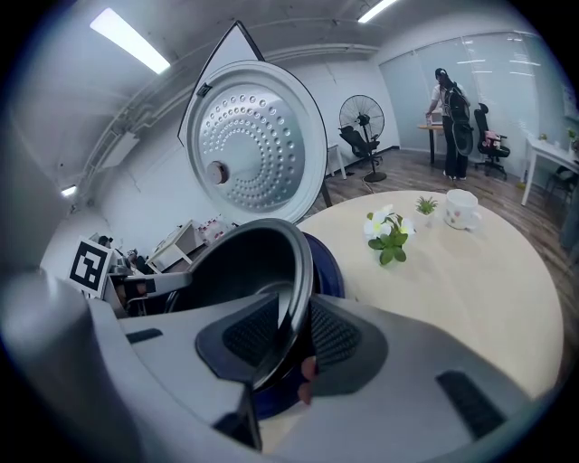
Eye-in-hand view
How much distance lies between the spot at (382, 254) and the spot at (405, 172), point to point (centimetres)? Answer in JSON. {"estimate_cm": 272.1}
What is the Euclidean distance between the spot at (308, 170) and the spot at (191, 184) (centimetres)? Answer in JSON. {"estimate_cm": 324.4}
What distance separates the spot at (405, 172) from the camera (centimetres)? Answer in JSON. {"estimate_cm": 195.5}
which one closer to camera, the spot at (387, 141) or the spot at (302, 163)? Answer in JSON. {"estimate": "spot at (302, 163)"}
